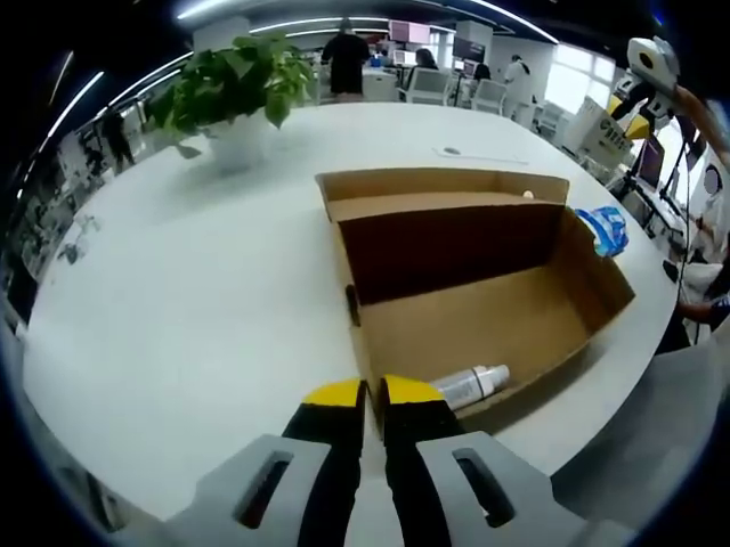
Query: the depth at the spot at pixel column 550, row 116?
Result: It's 2.797 metres away.
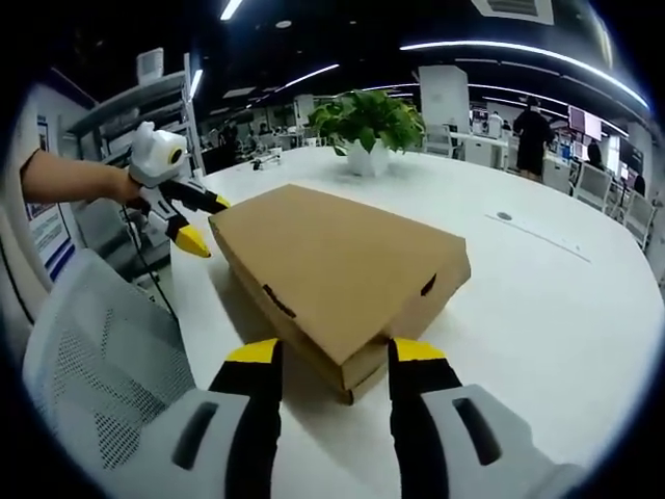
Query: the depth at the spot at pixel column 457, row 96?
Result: It's 3.742 metres away.
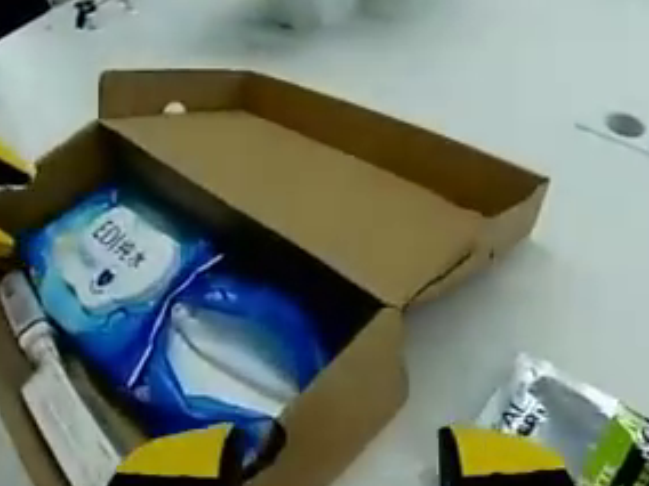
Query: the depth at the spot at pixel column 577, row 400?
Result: It's 0.221 metres away.
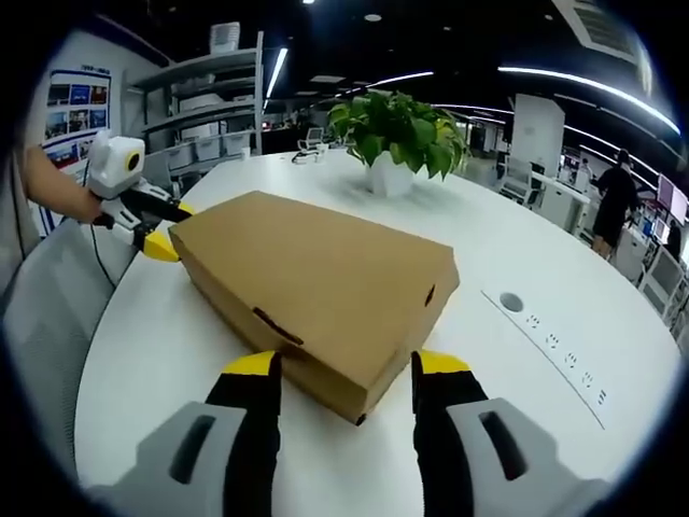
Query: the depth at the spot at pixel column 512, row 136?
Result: It's 3.596 metres away.
